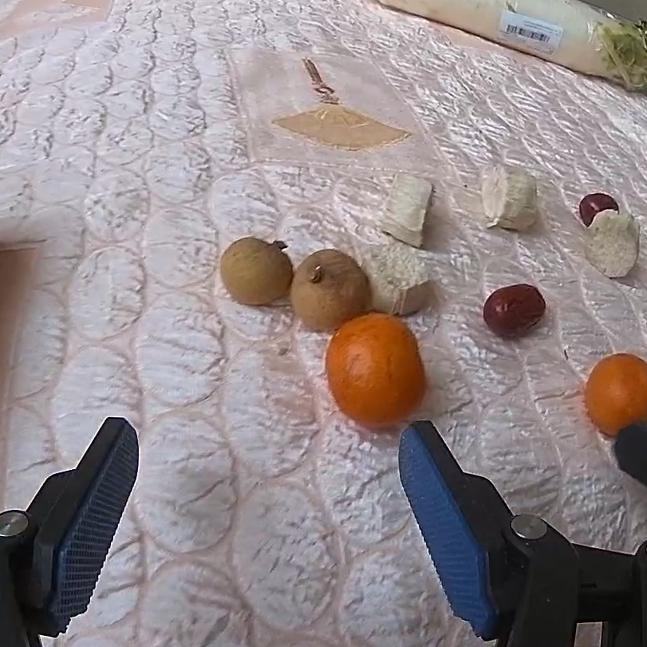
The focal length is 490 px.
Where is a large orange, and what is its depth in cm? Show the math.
Pixel: (376, 379)
Edge pixels: (360, 317), (388, 426)
Size in the image = √((388 - 360)² + (426 - 317)²) = 113 px
Real size ≈ 3.4 cm
Distance = focal length × real size / size in the image = 490 × 3.4 / 113 = 14.7 cm
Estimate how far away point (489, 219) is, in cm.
21.9
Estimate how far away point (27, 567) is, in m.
0.067
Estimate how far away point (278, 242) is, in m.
0.175
